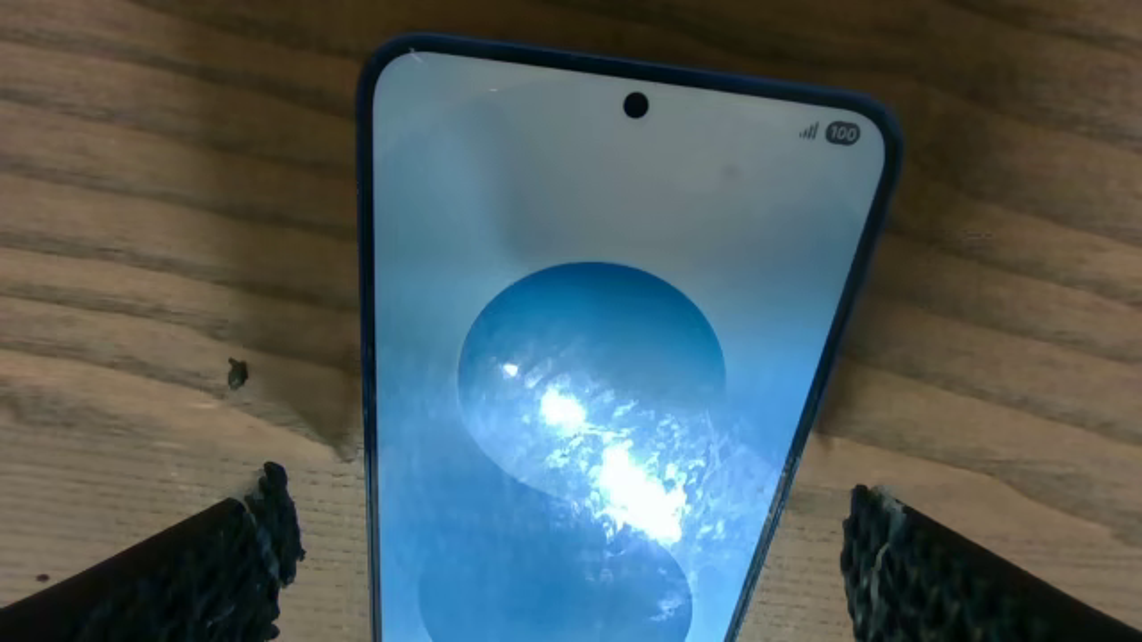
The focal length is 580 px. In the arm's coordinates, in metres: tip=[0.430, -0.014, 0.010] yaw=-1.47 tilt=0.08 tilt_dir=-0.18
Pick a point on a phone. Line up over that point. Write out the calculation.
Phone: pixel (625, 207)
Going straight down, the gripper lands at: (569, 491)
Error right in the picture ≈ 0.007 m
Error up in the picture ≈ 0.052 m
Picture right, in the arm's axes = (cos(yaw), sin(yaw)) = (cos(-1.47), sin(-1.47)) = (0.101, -0.995)
Picture up, in the arm's axes = (-sin(yaw), cos(yaw)) = (0.995, 0.101)
Move = error right * picture right + error up * picture up = 0.007 * (0.101, -0.995) + 0.052 * (0.995, 0.101) = (0.052, -0.002) m
New position = tip + move = (0.430, -0.014) + (0.052, -0.002) = (0.482, -0.016) m
Length of the move = sqrt(0.052^2 + (-0.002)^2) = 0.052 m
Lined up before moving (within 0.02 m)? 0.052 >= 0.02, so no
